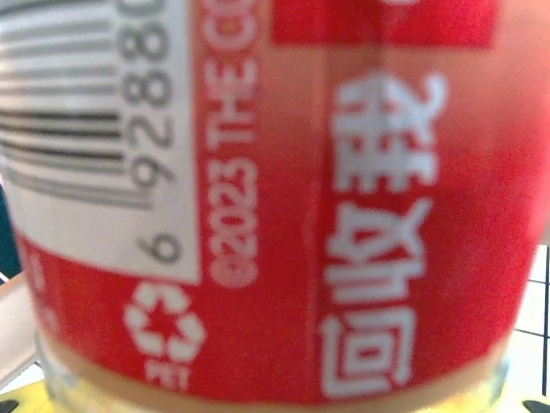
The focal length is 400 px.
> Depth reading at the spot at x=30, y=319? Write numbers in words.
Fifty-eight centimetres
> Depth reading at the spot at x=26, y=347? Write numbers in words.
Fifty-eight centimetres
> Depth reading at the spot at x=516, y=400? Write numbers in words.
Seven centimetres
> Depth reading at the spot at x=1, y=271? Write numbers in words.
Fifty-four centimetres
> Depth reading at the spot at x=26, y=377? Write numbers in words.
Fifty-three centimetres
> Depth reading at the spot at x=537, y=298? Write numbers in words.
Fifty-one centimetres
> Measure the straight-line distance from the spot at x=26, y=347 to the spot at x=30, y=319. Write numbers in words.
Four centimetres
> Estimate how far the spot at x=1, y=271 lies from the spot at x=537, y=298 in the physical scene. Write numbers in words.
Seventy-two centimetres
